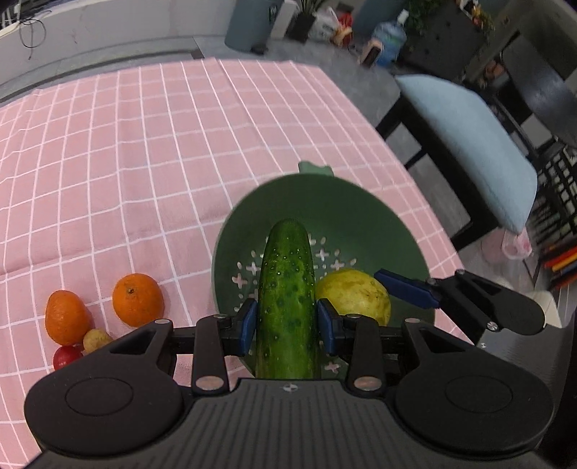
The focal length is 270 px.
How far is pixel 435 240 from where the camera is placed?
1.245 feet

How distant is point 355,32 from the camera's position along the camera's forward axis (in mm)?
1810

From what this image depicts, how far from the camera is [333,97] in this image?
46.1 cm

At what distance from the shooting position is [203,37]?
46.54 inches

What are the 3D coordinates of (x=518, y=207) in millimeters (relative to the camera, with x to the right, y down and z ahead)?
(470, -70, 401)

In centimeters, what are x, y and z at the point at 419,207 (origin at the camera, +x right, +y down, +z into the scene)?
(21.2, -5.5, 40.0)

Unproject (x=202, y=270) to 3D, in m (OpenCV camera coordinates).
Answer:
(-0.081, 0.026, 0.238)

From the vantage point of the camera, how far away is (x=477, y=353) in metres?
0.062

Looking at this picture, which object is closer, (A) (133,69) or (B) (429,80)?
(A) (133,69)

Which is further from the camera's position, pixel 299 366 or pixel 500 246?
pixel 500 246

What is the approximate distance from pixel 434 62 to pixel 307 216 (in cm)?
296.9

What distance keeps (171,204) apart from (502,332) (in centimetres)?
29.8

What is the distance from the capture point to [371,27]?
1.775 m

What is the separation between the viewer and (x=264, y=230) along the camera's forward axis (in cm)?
24.5

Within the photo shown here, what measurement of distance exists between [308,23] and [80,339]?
2.037 meters

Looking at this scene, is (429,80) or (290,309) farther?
(429,80)

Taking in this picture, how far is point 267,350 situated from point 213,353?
51mm

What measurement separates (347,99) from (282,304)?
0.486 metres

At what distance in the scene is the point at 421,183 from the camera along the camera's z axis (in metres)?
1.159

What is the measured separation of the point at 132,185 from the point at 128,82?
217mm

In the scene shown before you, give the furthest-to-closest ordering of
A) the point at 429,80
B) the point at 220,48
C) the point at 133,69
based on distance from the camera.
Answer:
the point at 220,48 > the point at 429,80 > the point at 133,69

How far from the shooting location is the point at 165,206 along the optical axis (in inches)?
9.92

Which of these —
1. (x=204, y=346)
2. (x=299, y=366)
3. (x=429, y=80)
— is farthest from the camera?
(x=429, y=80)
